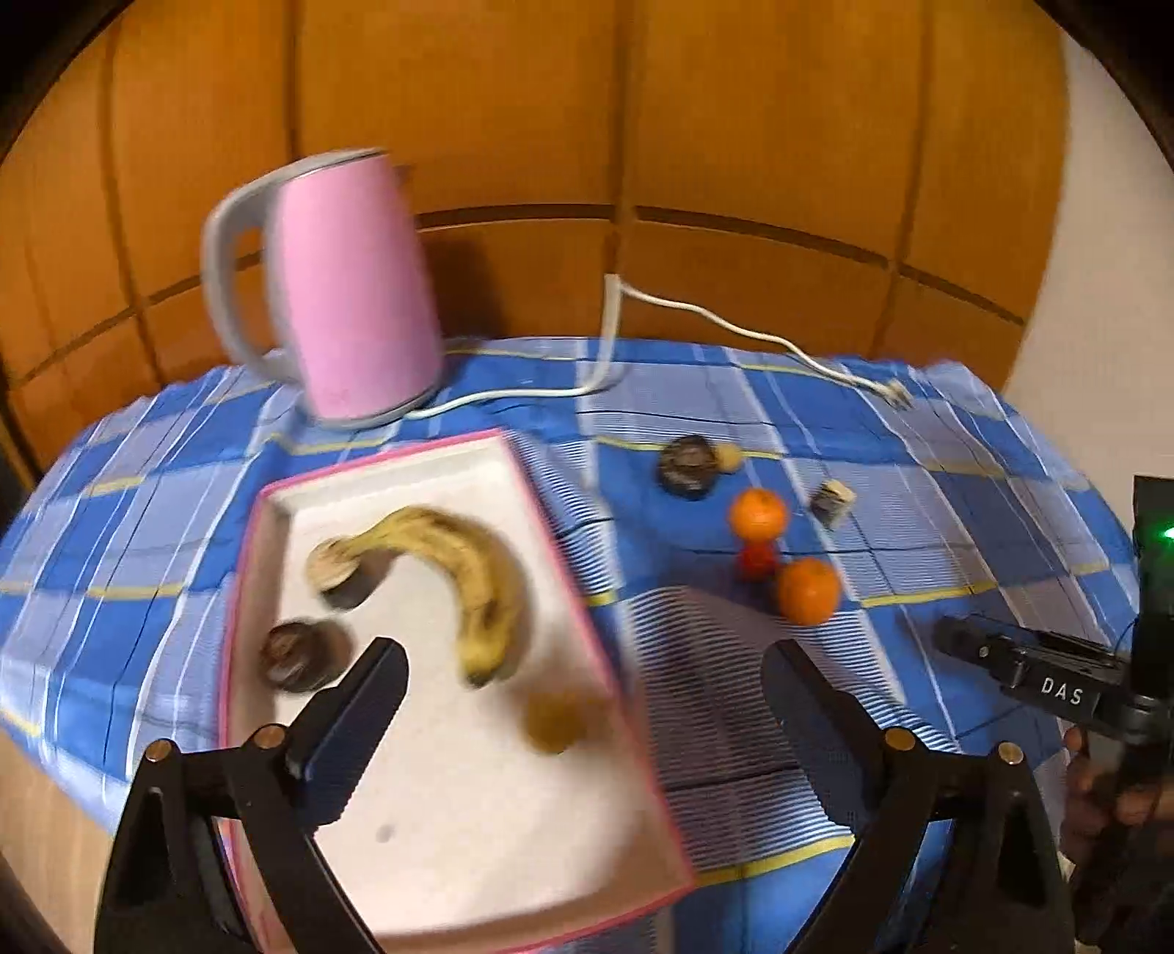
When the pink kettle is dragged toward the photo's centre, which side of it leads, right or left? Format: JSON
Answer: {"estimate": "right"}
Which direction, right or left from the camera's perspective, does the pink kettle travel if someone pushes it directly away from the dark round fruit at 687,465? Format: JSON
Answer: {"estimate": "left"}
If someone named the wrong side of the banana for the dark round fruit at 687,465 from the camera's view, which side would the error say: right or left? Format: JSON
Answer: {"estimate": "left"}
